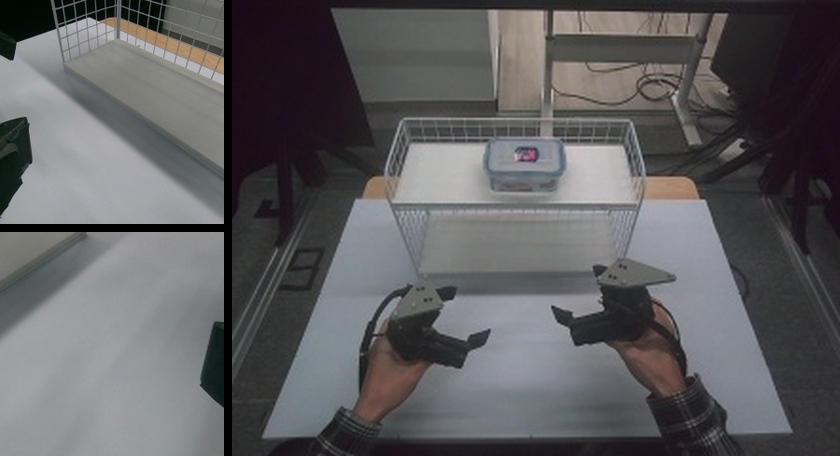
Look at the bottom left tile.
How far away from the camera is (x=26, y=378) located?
21.8cm

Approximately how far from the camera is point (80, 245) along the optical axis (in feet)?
1.178

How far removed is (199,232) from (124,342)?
263 mm

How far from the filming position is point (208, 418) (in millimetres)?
233

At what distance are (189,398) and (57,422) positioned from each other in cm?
11.0

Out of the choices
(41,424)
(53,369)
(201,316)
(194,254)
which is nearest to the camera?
(41,424)

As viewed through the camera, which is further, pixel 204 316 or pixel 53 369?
pixel 204 316

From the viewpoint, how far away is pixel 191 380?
0.254 metres

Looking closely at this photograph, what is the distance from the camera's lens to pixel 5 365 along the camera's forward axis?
0.723ft

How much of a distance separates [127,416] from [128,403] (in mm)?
11

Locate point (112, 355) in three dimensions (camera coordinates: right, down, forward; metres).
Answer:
(-0.001, 0.010, 0.253)

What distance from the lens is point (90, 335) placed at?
0.263 meters

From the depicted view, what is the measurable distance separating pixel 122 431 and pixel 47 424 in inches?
2.17

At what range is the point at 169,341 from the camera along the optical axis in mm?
279

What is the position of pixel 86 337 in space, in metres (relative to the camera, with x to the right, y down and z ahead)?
(-0.025, -0.006, 0.260)

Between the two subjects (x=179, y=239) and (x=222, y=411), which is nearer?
(x=222, y=411)

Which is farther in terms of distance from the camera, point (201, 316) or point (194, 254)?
point (194, 254)

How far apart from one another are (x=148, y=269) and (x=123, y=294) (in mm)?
63

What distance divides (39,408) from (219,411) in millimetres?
142

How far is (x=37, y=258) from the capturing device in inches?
11.88

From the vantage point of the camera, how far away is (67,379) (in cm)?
22.6

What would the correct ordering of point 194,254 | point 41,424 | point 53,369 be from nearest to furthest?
point 41,424
point 53,369
point 194,254

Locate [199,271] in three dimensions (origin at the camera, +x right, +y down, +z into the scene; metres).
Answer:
(0.105, -0.090, 0.368)
